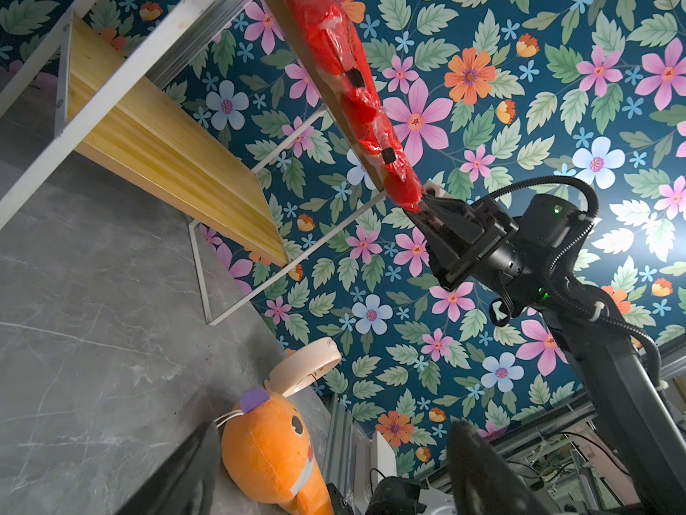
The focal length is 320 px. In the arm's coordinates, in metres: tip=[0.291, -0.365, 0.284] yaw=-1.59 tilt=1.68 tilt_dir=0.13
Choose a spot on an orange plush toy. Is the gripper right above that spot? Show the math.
Orange plush toy: at (268, 451)
Spot straight below the gripper: below the image
Offset right in the image ≈ 0.118 m
Offset up in the image ≈ 0.198 m
Image right, in the arm's axes = (cos(yaw), sin(yaw)) = (cos(-1.59), sin(-1.59)) = (-0.019, -1.000)
Image up, in the arm's axes = (-sin(yaw), cos(yaw)) = (1.000, -0.019)
Move = offset right × image right + offset up × image up = 0.118 × (-0.019, -1.000) + 0.198 × (1.000, -0.019) = (0.196, -0.122) m
Goal = tip + move = (0.291, -0.365) + (0.196, -0.122) = (0.487, -0.487) m
Distance to move = √(0.196² + (-0.122)²) = 0.231 m
Lined up (within 0.02 m)? 0.231 ≥ 0.02, so no
